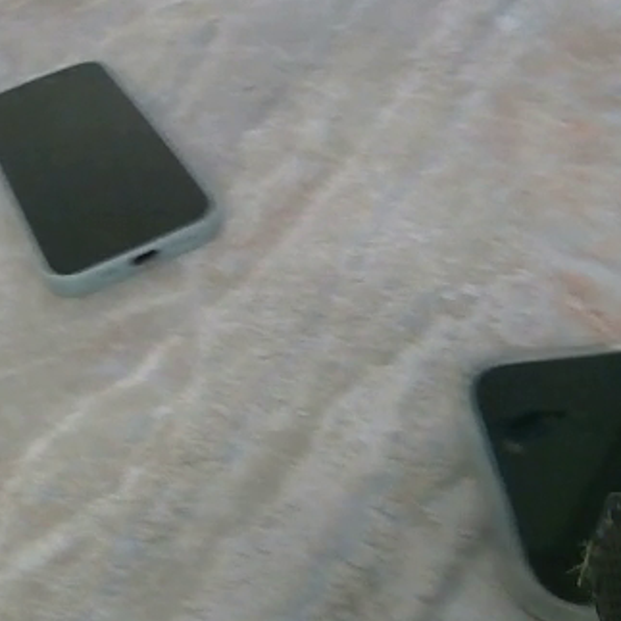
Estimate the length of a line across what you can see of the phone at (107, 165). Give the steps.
True span ≈ 6.7 cm
Edges: (18, 205), (164, 140)
Apparent span = √((164 - 18)² + (205 - 140)²) = 160 px
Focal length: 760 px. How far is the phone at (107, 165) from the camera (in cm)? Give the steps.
Distance from the camera = focal length × true span / apparent span = 760 × 6.7 / 160 = 31.8 cm
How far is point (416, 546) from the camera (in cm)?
19.7
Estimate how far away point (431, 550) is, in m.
0.20
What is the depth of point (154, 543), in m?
0.21
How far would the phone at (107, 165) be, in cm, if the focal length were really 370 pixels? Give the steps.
Distance from the camera = focal length × true span / apparent span = 370 × 6.7 / 160 = 15.5 cm
